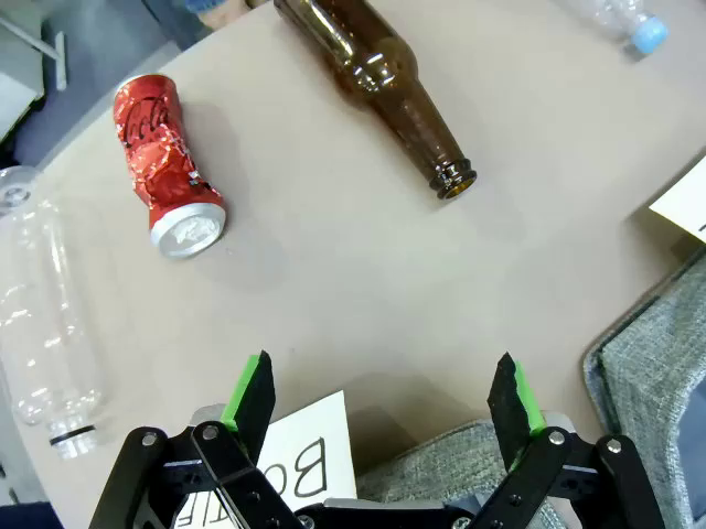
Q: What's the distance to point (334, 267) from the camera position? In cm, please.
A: Roughly 24.8 cm from the viewpoint.
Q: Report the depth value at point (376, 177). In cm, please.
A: Roughly 24.9 cm from the viewpoint.
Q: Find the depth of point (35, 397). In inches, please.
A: 11.1 in or so.
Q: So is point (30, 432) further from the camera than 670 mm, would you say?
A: no
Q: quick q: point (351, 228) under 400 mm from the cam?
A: yes
